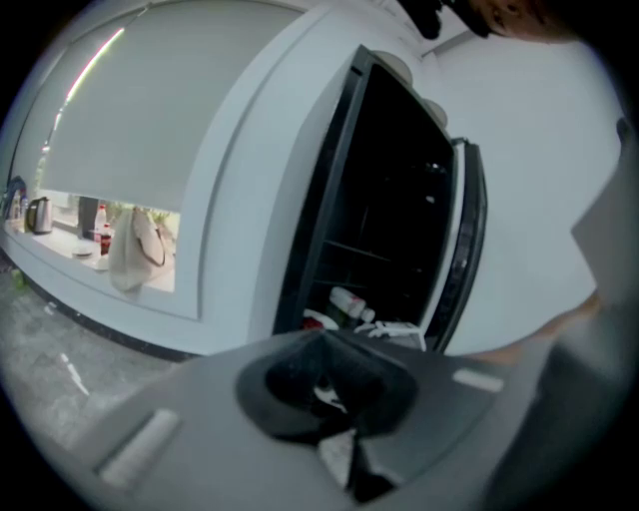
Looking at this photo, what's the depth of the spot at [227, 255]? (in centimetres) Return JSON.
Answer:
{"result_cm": 45.9}
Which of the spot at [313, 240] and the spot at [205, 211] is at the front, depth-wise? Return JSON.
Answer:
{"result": "spot at [313, 240]"}
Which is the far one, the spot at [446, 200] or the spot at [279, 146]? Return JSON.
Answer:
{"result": "spot at [279, 146]"}
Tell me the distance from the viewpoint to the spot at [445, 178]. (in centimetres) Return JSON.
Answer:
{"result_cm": 30.2}
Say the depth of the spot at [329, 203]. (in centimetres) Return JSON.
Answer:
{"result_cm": 15.5}
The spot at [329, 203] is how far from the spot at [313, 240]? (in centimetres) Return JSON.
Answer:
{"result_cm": 4.4}
